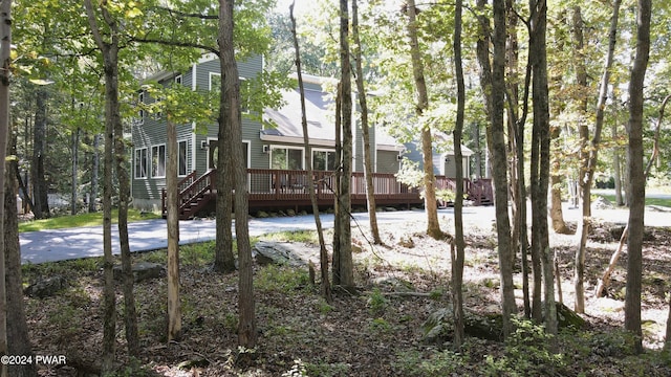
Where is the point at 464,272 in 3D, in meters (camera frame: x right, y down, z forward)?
(2.67, 1.74, 8.77)

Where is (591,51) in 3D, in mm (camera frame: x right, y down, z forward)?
(5067, -2704, 8422)

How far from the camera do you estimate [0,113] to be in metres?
1.93

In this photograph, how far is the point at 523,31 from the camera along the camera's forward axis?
8445mm

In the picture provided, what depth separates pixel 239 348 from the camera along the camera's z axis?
420 centimetres

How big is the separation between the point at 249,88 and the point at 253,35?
1.23 meters

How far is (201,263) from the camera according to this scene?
8289mm

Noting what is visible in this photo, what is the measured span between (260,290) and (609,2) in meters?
8.06

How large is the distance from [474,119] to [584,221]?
363 centimetres

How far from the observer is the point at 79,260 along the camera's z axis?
8016mm

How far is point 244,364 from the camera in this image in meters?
4.14

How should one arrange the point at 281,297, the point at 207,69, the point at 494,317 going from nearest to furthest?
the point at 494,317 → the point at 281,297 → the point at 207,69

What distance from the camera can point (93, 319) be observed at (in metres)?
5.31

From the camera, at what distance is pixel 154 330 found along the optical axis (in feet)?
16.0

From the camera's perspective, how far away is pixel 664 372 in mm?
4301

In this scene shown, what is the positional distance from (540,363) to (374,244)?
20.9ft

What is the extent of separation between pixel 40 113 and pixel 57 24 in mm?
14498

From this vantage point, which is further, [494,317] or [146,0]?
[146,0]

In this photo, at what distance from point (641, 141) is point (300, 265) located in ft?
18.9

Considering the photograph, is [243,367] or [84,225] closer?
[243,367]

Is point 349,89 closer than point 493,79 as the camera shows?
No

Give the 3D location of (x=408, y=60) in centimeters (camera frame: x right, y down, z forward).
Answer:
(174, -306, 1016)

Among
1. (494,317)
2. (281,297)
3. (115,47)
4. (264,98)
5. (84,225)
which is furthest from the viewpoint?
(84,225)
